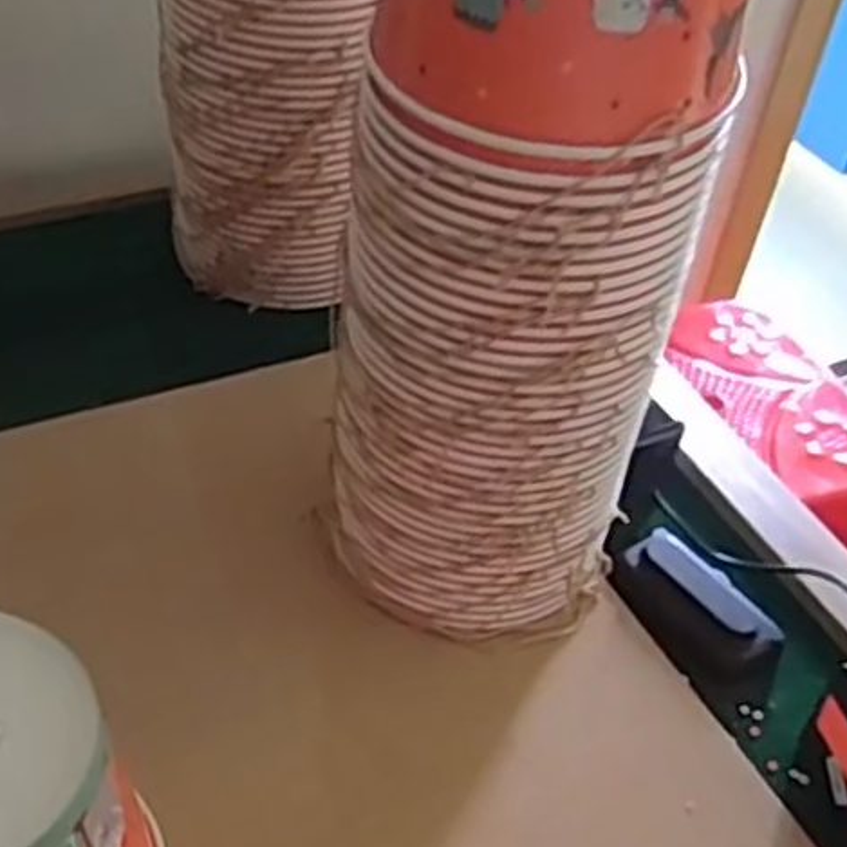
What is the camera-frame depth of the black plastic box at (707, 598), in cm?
67.8
